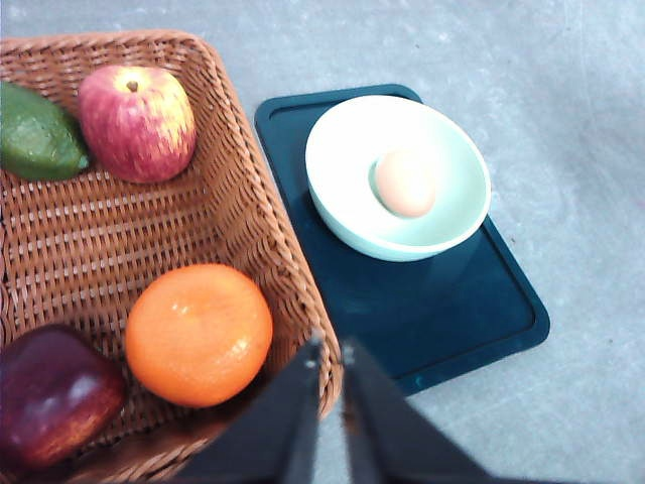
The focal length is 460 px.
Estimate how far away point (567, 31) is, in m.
0.580
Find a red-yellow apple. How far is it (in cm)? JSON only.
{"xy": [137, 121], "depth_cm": 27.8}
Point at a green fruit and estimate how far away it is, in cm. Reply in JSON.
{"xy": [43, 146], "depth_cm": 28.4}
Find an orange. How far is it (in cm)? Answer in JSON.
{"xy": [200, 327], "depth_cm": 23.2}
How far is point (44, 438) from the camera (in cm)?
20.3
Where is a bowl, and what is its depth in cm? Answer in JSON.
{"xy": [366, 126], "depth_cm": 37.4}
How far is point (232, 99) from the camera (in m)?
0.321
